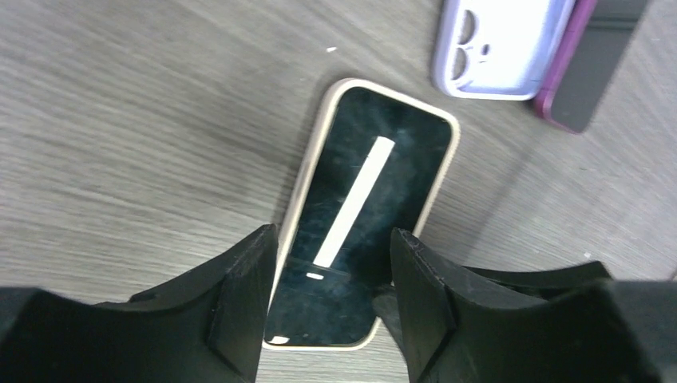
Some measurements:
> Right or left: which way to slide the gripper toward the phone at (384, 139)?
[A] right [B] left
A
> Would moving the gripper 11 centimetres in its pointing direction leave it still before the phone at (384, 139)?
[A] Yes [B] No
B
